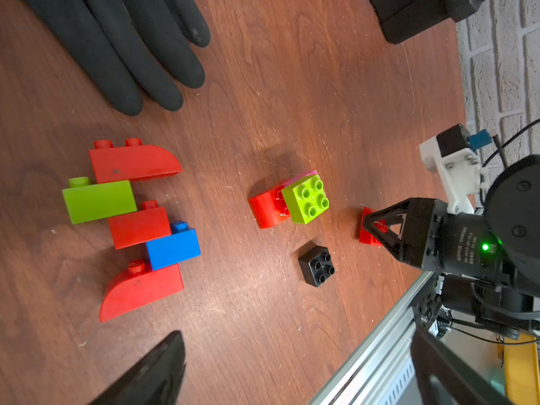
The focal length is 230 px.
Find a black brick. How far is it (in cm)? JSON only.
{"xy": [317, 264], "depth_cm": 25.9}
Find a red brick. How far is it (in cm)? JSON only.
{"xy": [368, 239], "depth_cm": 32.6}
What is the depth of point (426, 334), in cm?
8.6
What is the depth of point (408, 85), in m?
0.407
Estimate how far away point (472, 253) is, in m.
0.211
